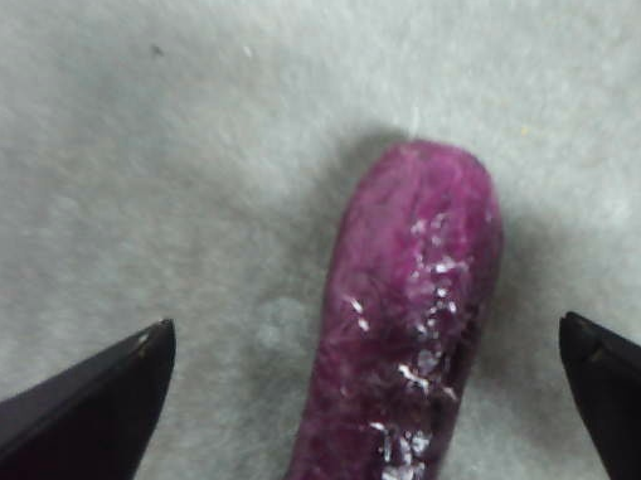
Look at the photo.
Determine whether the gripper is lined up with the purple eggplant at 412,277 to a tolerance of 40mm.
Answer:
yes
